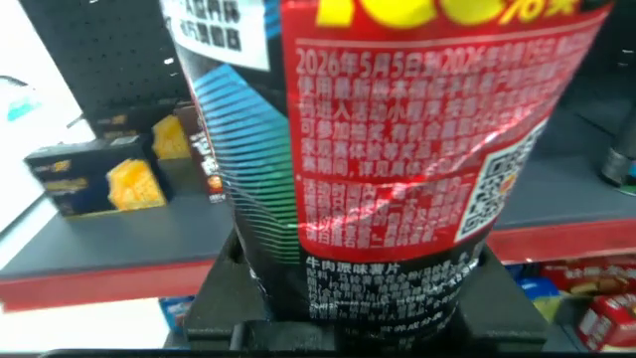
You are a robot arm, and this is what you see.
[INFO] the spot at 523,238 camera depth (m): 0.384
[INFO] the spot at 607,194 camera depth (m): 0.419
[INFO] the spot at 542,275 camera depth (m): 0.651
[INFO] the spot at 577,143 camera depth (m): 0.514
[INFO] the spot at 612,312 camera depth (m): 0.605
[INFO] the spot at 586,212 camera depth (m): 0.397
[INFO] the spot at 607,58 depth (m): 0.593
